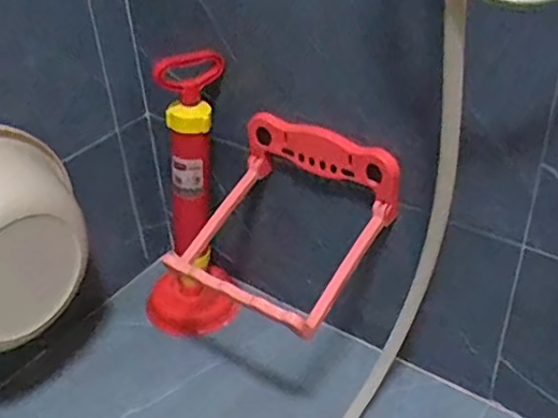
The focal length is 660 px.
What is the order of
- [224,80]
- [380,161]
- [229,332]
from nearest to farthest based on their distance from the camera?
[380,161] < [224,80] < [229,332]

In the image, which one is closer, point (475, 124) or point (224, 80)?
point (475, 124)

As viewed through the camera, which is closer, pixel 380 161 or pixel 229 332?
pixel 380 161

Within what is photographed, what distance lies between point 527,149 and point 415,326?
1.093 ft

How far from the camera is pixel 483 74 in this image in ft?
2.152

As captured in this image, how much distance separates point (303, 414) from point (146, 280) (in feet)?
1.200

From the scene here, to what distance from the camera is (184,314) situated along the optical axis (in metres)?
1.034

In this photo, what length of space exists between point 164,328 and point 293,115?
1.303 feet

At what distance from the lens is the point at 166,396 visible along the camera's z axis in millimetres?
937

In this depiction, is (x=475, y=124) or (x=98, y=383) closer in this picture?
(x=475, y=124)

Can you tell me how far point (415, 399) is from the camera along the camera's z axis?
909mm

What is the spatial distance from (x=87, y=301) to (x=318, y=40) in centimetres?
56.5

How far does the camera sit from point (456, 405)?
91.0 cm

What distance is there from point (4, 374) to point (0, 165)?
351mm

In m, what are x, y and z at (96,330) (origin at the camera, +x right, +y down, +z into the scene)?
(-0.286, 0.190, 1.052)

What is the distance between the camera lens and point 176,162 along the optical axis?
36.72 inches

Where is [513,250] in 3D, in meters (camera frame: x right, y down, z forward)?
(0.275, 0.048, 0.767)

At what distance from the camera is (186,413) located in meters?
0.915

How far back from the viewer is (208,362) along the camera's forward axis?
0.969m

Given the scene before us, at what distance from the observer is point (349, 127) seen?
2.691 feet

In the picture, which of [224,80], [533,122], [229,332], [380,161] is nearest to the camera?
[533,122]

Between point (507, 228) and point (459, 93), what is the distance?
0.201 m

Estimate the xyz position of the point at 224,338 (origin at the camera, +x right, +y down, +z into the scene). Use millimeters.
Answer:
(-83, 197, 1019)
